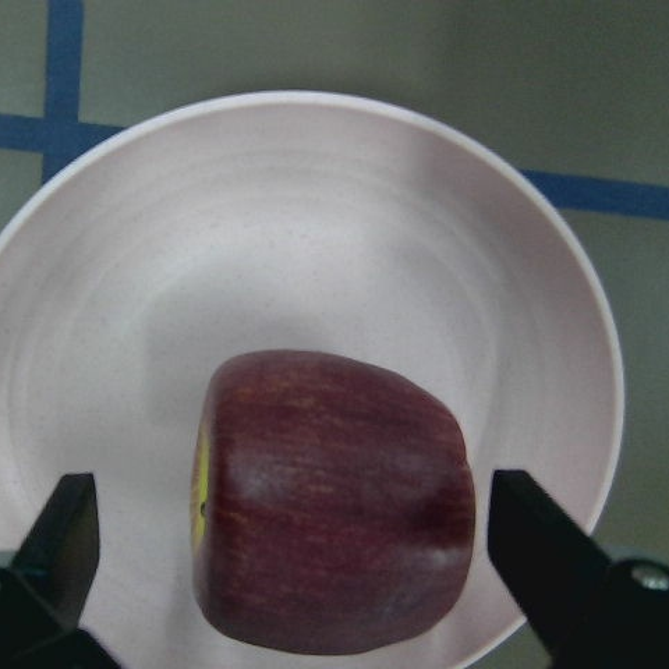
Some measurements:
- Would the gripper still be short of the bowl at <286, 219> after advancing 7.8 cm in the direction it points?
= nope
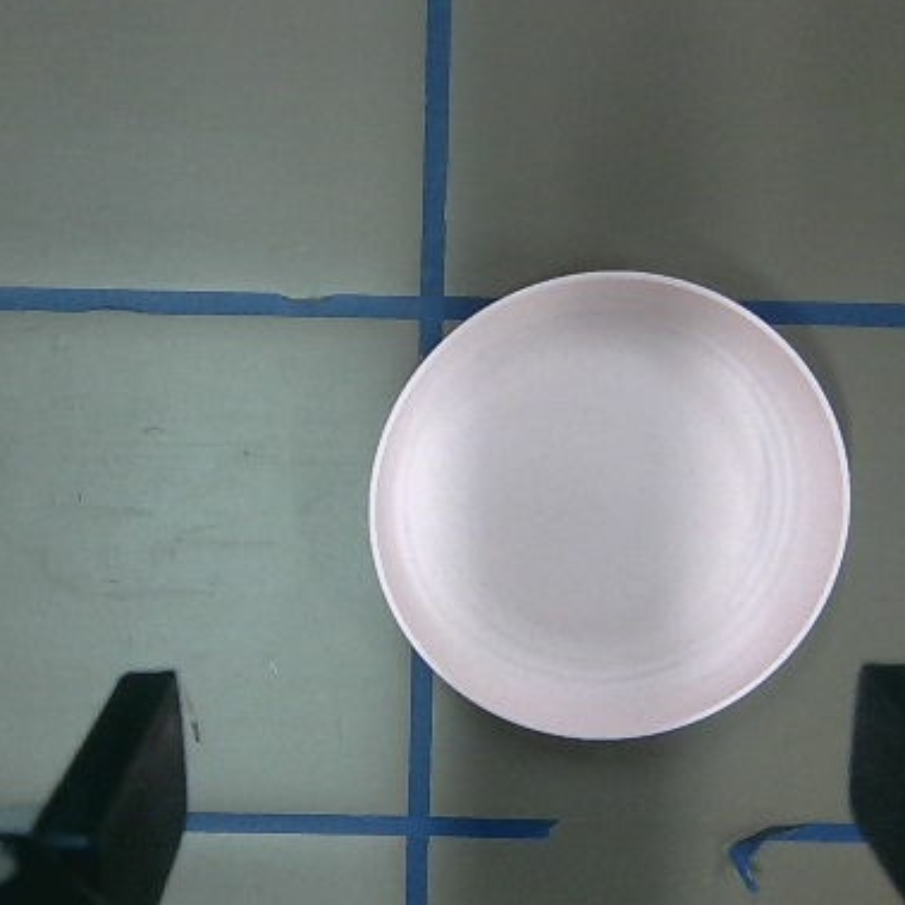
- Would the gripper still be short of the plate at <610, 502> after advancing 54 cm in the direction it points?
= nope
